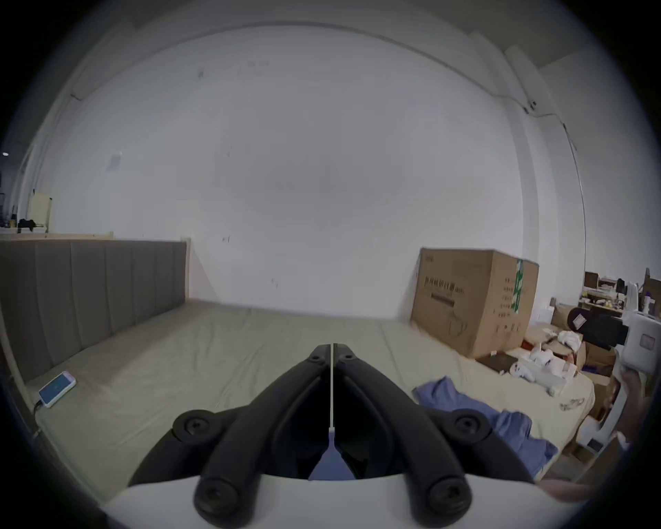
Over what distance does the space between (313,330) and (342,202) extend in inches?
29.81

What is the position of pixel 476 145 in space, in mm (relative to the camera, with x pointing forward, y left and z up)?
(1260, -1355, 1114)

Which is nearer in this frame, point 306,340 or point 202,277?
point 306,340

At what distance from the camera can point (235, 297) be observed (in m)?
1.112

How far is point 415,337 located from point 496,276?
51.4cm

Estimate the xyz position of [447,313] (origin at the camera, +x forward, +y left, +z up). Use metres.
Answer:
(0.912, -0.624, -0.258)

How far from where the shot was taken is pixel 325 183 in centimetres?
113.0

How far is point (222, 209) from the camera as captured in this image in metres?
1.057

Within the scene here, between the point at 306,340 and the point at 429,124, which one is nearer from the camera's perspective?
the point at 306,340

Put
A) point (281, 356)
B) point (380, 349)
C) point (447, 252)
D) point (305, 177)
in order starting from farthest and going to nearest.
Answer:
1. point (305, 177)
2. point (447, 252)
3. point (380, 349)
4. point (281, 356)

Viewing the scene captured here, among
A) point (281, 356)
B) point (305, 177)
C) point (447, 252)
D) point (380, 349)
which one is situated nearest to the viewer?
point (281, 356)

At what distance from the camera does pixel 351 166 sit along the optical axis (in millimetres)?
1142

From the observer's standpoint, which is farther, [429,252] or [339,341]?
[429,252]

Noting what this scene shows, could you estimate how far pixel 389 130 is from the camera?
115.0cm

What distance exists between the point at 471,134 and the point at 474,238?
40.26 inches

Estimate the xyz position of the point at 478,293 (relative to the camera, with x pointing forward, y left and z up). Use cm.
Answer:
(71.1, -66.4, -12.7)

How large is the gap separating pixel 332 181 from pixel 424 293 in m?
0.922

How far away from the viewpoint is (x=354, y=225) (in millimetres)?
1178

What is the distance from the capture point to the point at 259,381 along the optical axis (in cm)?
47.1

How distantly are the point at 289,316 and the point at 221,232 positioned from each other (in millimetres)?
655

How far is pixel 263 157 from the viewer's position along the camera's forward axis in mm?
1060

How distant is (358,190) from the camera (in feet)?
3.813

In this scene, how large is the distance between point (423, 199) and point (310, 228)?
0.813 metres
